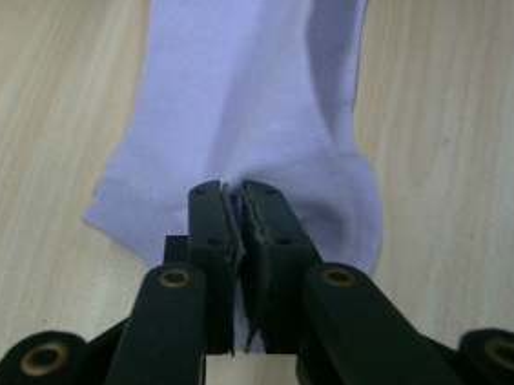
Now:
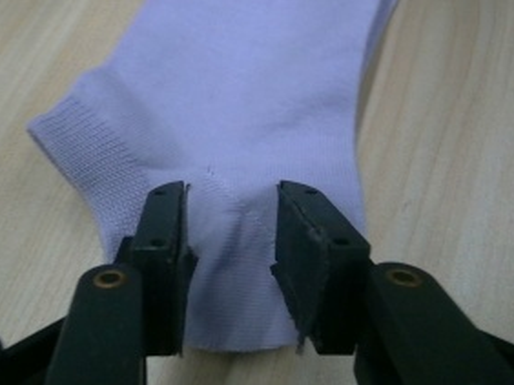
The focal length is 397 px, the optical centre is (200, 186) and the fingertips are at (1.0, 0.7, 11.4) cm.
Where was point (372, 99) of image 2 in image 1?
[401, 55]
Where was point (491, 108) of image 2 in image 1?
[509, 43]
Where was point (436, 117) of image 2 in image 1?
[460, 60]
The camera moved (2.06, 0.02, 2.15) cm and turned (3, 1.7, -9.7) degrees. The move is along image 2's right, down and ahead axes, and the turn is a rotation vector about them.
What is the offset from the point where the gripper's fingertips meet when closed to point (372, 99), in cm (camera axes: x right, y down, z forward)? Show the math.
Same point in image 1: (401, 55)
Lens distortion: small
Corrected for the turn = (401, 55) rotated by (-3, -1.7, 9.7) degrees = (401, 113)
Parallax in x = 401 - 372 = 29 px
Pixels from centre = 401 - 200 = 201 px
Depth = (focal length × move right - pixels from centre × move ahead) / parallax = (397 × 2.06 - 201 × 2.15) / 29 = (817.82 - 432.15) / 29 = 385.67 / 29 = 13.3 cm
Right of the camera = (x - centre x) × depth / focal length = (372 - 200) × 13.3 / 397 = 5.8 cm
Down from the camera = (y - centre y) × depth / focal length = (99 - 186) × 13.3 / 397 = -2.9 cm
From the fingertips = (right, down, depth) - fingertips = (5.8, -2.9, 13.3) - (1.0, 0.7, 11.4) = (4.8, -3.6, 1.9) cm
Between the fingers? no
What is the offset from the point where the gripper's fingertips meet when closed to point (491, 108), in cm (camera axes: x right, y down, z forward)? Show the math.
Same point in image 1: (509, 43)
Lens distortion: small
Corrected for the turn = (509, 43) rotated by (-3, -1.7, 9.7) degrees = (504, 120)
Parallax in x = 504 - 491 = 13 px
Pixels from centre = 504 - 200 = 304 px
Depth = (focal length × move right - pixels from centre × move ahead) / parallax = (397 × 2.06 - 304 × 2.15) / 13 = (817.82 - 653.6) / 13 = 164.22 / 13 = 12.6 cm
Right of the camera = (x - centre x) × depth / focal length = (491 - 200) × 12.6 / 397 = 9.2 cm
Down from the camera = (y - centre y) × depth / focal length = (108 - 186) × 12.6 / 397 = -2.5 cm
From the fingertips = (right, down, depth) - fingertips = (9.2, -2.5, 12.6) - (1.0, 0.7, 11.4) = (8.2, -3.2, 1.2) cm
Between the fingers? no
